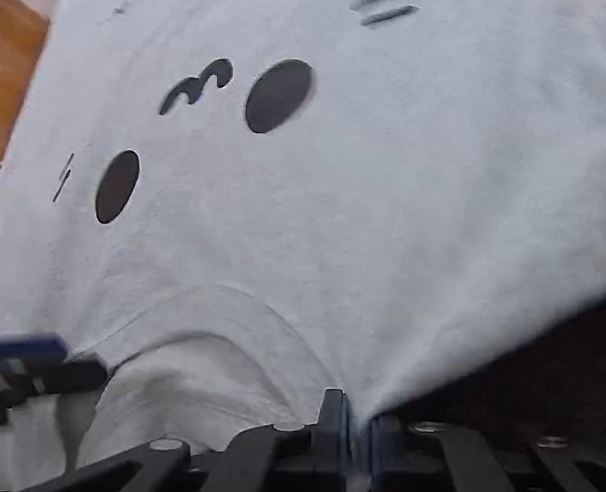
(1) Estimate the distance between the camera and the spot at x=519, y=375.
1. 153 millimeters
2. 81 millimeters
Solution: 1
(2) Q: distance between the spot at x=304, y=445 and the spot at x=245, y=481? A rough figure will do.
Solution: 24 millimeters
(3) Give me the direct distance from the spot at x=303, y=484 to the spot at x=521, y=465.
1. 37 millimeters
2. 20 millimeters
Solution: 1
(4) camera to the spot at x=521, y=465 distance pls
1. 123 millimeters
2. 84 millimeters
3. 179 millimeters
Solution: 2
(5) Is it the spot at x=245, y=481 or the spot at x=304, y=445 that's closer to the camera?
1. the spot at x=304, y=445
2. the spot at x=245, y=481
Solution: 2
(6) Is the spot at x=197, y=478 more distant from the camera than 50 millimeters?
1. No
2. Yes
Solution: 2
